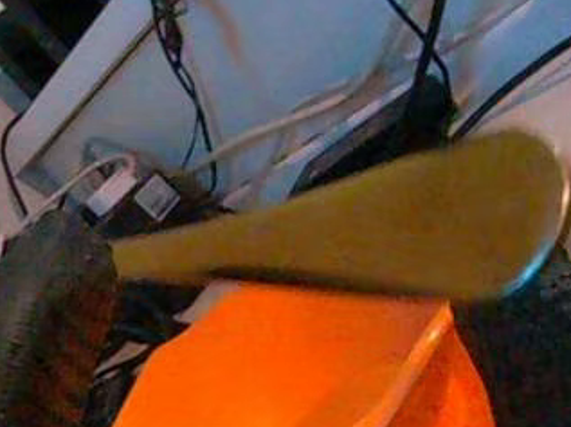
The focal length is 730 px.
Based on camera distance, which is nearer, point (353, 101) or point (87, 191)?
point (353, 101)

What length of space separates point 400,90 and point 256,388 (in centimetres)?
26.5

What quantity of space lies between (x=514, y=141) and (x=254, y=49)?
0.483m

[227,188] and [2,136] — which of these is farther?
[2,136]

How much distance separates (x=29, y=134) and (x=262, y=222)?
719mm

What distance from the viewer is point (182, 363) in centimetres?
34.0

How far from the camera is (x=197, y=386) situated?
1.088 ft

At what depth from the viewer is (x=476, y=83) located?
1.578 ft

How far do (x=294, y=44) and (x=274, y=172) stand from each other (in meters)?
0.131

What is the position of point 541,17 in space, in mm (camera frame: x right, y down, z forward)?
(154, -119, 442)

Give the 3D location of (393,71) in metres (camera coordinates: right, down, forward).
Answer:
(0.074, -0.099, 0.506)

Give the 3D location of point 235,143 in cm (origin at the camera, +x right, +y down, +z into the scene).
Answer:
(-4.5, -6.1, 62.6)

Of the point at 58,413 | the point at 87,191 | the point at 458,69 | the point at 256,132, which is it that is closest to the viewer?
the point at 58,413

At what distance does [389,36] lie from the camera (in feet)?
1.604

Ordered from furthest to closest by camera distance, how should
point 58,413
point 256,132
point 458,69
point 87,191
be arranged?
1. point 87,191
2. point 256,132
3. point 458,69
4. point 58,413

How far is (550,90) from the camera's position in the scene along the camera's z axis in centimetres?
41.8

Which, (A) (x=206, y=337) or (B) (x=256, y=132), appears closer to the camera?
(A) (x=206, y=337)

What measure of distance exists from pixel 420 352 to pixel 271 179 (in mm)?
455

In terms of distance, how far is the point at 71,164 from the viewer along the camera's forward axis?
0.784 metres

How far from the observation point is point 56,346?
79 millimetres

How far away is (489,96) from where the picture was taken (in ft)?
1.554

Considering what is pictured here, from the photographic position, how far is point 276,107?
0.583 meters

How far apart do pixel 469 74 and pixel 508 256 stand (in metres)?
0.422
